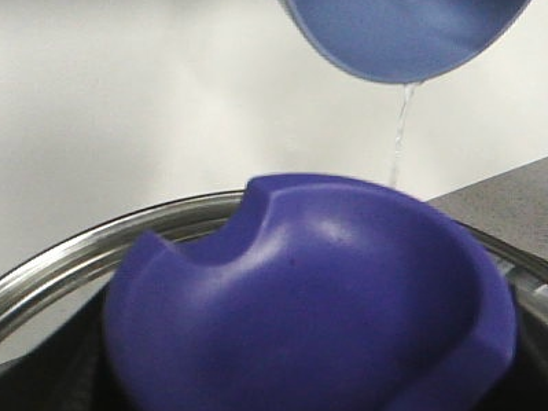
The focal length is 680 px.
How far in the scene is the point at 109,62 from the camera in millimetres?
447

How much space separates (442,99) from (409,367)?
589 mm

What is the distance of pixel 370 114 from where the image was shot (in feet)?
1.989

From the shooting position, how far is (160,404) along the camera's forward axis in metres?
0.088

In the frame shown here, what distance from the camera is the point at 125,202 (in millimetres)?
501

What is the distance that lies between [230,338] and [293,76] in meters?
0.455

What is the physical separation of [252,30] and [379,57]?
0.201m

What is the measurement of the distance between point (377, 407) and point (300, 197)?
0.038 m

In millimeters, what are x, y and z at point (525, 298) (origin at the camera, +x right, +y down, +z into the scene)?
(39, 15, 107)

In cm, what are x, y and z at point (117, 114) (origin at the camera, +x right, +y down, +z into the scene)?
(-10.7, -6.2, 46.7)

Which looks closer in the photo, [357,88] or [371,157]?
[357,88]

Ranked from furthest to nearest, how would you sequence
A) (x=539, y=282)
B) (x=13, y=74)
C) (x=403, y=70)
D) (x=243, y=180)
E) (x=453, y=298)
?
(x=243, y=180) > (x=13, y=74) > (x=403, y=70) > (x=539, y=282) > (x=453, y=298)

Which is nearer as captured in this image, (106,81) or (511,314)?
(511,314)

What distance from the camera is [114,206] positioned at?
498mm

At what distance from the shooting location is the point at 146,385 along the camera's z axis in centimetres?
9.0

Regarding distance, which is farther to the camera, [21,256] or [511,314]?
[21,256]

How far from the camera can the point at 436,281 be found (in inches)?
4.28

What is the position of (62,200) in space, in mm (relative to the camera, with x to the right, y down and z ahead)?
(-143, -5, 472)

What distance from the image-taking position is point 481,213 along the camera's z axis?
2.262ft

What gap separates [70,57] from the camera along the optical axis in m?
0.431

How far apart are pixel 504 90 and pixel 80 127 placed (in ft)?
1.501

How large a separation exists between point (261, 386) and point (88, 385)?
0.023 metres

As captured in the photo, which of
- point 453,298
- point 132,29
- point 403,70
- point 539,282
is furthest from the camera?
point 132,29
